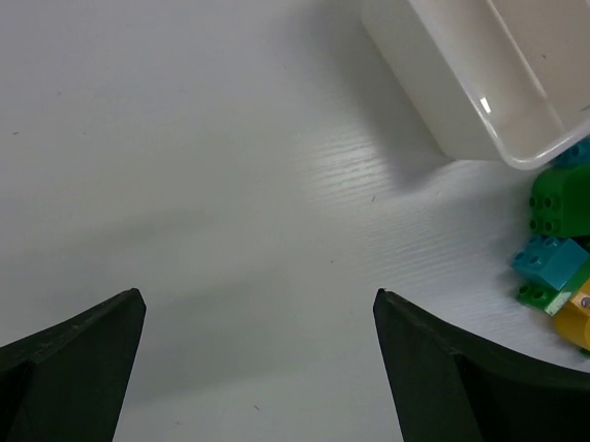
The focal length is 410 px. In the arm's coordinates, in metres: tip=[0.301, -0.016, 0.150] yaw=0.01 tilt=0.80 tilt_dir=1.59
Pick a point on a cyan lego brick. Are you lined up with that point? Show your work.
Cyan lego brick: at (551, 260)
Where the gripper would land if lowered vertically: (268, 259)
Offset right in the image ≈ 0.188 m
Offset up in the image ≈ 0.000 m
Image right, in the arm's axes = (cos(yaw), sin(yaw)) = (cos(0.01), sin(0.01)) = (1.000, 0.010)
Image up, in the arm's axes = (-sin(yaw), cos(yaw)) = (-0.010, 1.000)
Move = offset right * image right + offset up * image up = 0.188 * (1.000, 0.010) + 0.000 * (-0.010, 1.000) = (0.188, 0.002) m
Goal = tip + move = (0.301, -0.016) + (0.188, 0.002) = (0.489, -0.014) m
Distance to move = sqrt(0.188^2 + 0.002^2) = 0.188 m
Lined up (within 0.02 m)? 0.188 >= 0.02, so no
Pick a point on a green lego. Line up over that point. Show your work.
Green lego: at (559, 201)
Where the gripper would land if lowered vertically: (268, 259)
Offset right in the image ≈ 0.192 m
Offset up in the image ≈ 0.039 m
Image right, in the arm's axes = (cos(yaw), sin(yaw)) = (cos(0.01), sin(0.01)) = (1.000, 0.010)
Image up, in the arm's axes = (-sin(yaw), cos(yaw)) = (-0.010, 1.000)
Move = offset right * image right + offset up * image up = 0.192 * (1.000, 0.010) + 0.039 * (-0.010, 1.000) = (0.192, 0.041) m
Goal = tip + move = (0.301, -0.016) + (0.192, 0.041) = (0.493, 0.025) m
Distance to move = sqrt(0.192^2 + 0.041^2) = 0.196 m
Lined up already (within 0.02 m)? 0.196 >= 0.02, so no
